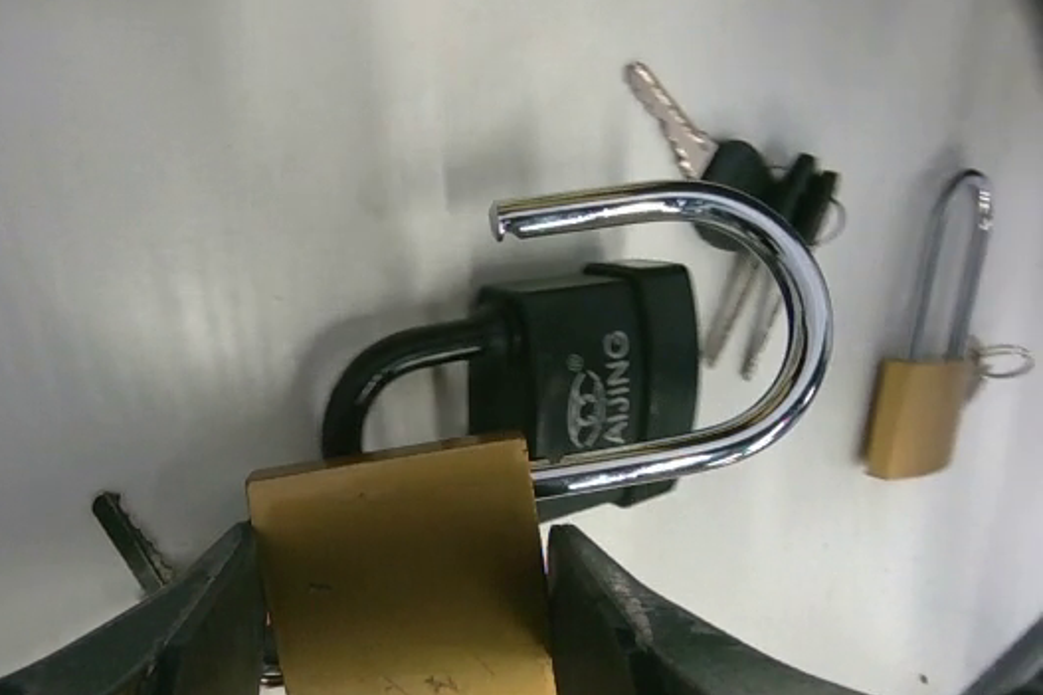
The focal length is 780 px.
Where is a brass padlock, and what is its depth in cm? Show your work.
Pixel: (921, 393)
Edges: (896, 478), (984, 176)
Apparent span = sqrt((984 - 896)^2 + (478 - 176)^2) = 315 px
Real span ≈ 12.7 cm
Depth = focal length * real span / apparent span = 780 * 12.7 / 315 = 31.4 cm
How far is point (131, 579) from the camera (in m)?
0.14
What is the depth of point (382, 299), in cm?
15.8
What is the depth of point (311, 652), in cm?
13.9
